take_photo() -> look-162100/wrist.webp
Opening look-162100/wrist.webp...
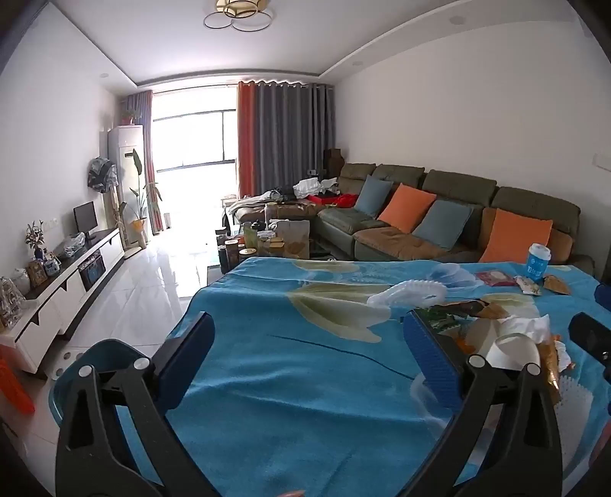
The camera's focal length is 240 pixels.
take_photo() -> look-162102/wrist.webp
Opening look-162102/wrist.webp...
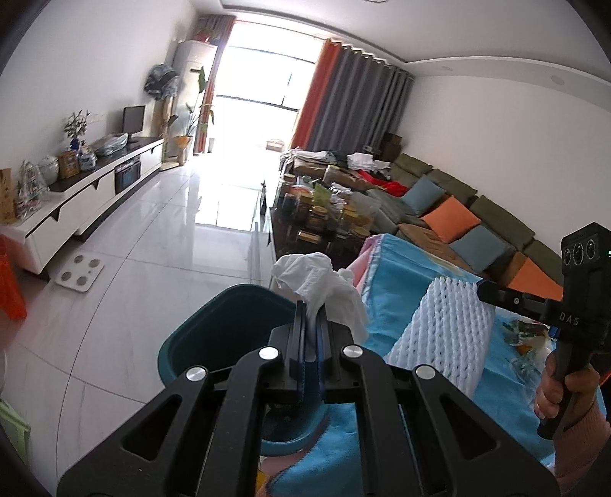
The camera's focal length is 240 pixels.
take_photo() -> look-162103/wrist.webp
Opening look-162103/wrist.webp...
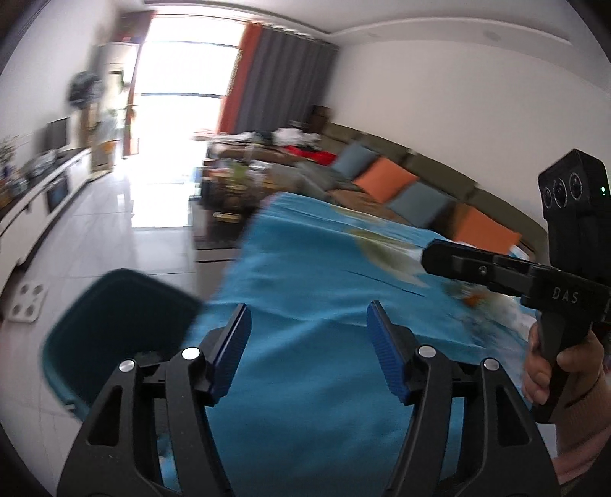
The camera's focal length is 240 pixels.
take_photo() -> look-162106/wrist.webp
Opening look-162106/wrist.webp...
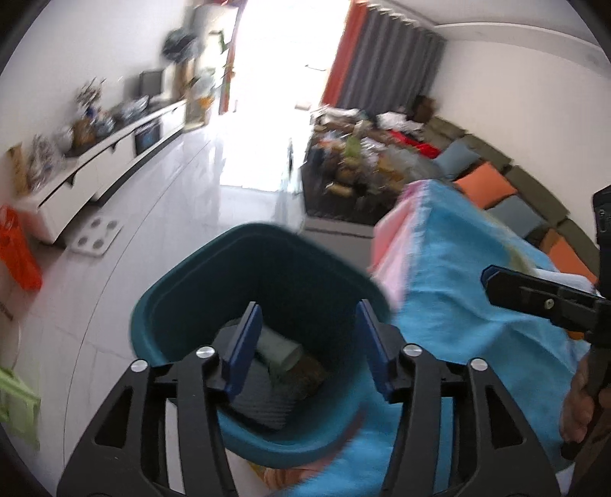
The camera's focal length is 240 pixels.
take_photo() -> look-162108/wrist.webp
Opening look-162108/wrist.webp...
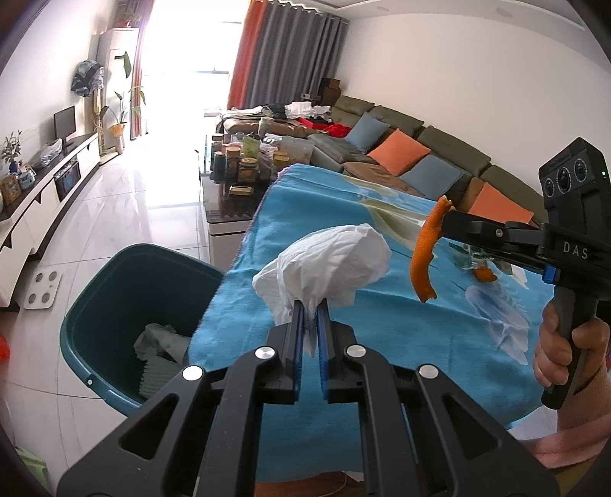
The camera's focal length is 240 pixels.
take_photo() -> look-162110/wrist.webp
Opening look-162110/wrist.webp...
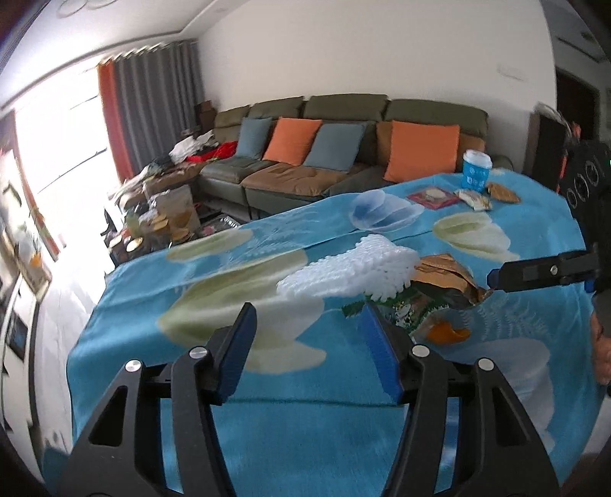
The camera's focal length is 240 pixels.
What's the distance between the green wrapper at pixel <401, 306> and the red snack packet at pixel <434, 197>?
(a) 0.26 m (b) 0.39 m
(a)
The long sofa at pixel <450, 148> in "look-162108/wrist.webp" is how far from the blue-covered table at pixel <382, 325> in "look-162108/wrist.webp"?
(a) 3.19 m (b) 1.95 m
(b)
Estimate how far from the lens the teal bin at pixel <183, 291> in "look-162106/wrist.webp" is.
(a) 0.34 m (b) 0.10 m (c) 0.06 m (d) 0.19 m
(d)
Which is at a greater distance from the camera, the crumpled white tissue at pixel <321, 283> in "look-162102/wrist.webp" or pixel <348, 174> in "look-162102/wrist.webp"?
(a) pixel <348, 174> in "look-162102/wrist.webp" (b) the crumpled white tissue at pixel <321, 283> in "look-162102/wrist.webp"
(a)
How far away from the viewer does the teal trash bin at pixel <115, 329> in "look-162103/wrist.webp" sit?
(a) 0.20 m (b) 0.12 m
(a)
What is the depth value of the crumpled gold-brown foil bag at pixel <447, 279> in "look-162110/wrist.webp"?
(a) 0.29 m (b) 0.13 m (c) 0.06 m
(b)
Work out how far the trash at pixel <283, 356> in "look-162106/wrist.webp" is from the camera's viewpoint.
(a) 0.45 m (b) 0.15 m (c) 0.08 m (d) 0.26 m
(d)
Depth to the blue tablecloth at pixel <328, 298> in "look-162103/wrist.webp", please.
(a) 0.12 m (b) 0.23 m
(b)
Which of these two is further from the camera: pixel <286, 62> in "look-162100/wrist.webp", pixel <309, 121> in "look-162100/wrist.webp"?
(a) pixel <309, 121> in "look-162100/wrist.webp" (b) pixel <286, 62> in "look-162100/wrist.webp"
(a)
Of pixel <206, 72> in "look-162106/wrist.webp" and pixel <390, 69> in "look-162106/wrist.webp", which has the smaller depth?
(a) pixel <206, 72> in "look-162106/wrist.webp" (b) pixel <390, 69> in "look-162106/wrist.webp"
(a)
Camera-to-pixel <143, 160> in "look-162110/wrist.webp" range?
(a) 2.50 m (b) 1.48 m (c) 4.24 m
(a)
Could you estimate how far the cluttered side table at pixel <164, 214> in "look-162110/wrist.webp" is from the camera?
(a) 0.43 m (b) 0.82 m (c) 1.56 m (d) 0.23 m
(b)
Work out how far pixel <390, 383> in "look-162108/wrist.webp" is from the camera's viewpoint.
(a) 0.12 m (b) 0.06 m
(b)
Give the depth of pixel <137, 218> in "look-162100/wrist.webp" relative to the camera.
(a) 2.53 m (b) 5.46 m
(a)
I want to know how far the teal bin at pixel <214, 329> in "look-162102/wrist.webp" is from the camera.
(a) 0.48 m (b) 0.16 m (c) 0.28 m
(c)
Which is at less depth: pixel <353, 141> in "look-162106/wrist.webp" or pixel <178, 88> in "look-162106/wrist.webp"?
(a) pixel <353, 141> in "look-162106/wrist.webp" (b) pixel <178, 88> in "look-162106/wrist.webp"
(a)
